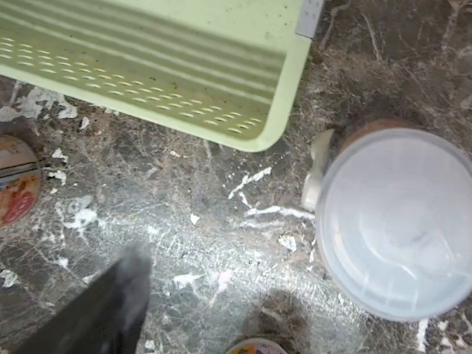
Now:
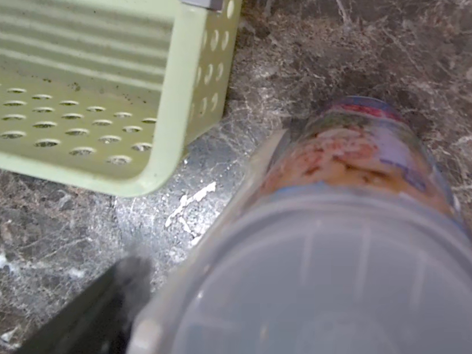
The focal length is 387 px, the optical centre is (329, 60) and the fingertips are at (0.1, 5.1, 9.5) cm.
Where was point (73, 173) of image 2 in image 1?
[207, 131]
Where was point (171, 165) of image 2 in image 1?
[278, 135]
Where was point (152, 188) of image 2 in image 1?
[264, 147]
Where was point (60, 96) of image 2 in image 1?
[165, 90]
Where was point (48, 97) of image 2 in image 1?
[157, 90]
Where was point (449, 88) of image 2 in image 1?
[448, 113]
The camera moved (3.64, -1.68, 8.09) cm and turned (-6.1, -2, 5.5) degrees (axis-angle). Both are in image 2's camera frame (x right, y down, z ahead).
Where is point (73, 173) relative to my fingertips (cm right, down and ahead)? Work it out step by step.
In image 1: (207, 131)
Lens distortion: small
Corrected for the turn = (207, 131) rotated by (6.1, 2, -5.5) degrees = (229, 99)
Parallax in x = 229 - 73 = 156 px
Pixels from centre = 229 - 329 = -100 px
Depth = (focal length × move right - pixels from centre × move ahead) / parallax = (387 × 3.64 - (-100) × 8.09) / 156 = (1408.68 - (-809)) / 156 = 2217.68 / 156 = 14.2 cm
Right of the camera ≈ -9.4 cm
Down from the camera ≈ 3.9 cm
Offset = (right, down, depth) - fingertips = (-9.4, 3.9, 14.2) - (0.1, 5.1, 9.5) = (-9.5, -1.2, 4.7) cm
Is that point where the fingertips would close? no
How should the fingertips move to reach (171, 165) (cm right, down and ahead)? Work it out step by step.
In image 1: (278, 135)
Lens distortion: small
Corrected for the turn = (278, 135) rotated by (6.1, 2, -5.5) degrees = (298, 97)
Parallax in x = 298 - 171 = 127 px
Pixels from centre = 298 - 329 = -31 px
Depth = (focal length × move right - pixels from centre × move ahead) / parallax = (387 × 3.64 - (-31) × 8.09) / 127 = (1408.68 - (-250.79)) / 127 = 1659.47 / 127 = 13.1 cm
Right of the camera ≈ -5.3 cm
Down from the camera ≈ 3.3 cm
Offset = (right, down, depth) - fingertips = (-5.3, 3.3, 13.1) - (0.1, 5.1, 9.5) = (-5.4, -1.8, 3.6) cm
Is that point where the fingertips would close? no
